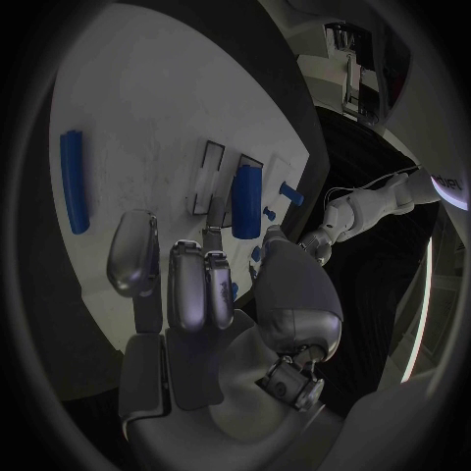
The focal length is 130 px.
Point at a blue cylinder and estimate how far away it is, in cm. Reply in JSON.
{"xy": [247, 181], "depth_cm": 12.3}
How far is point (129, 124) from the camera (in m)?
0.060
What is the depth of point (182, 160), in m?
0.100
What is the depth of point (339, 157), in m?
0.856
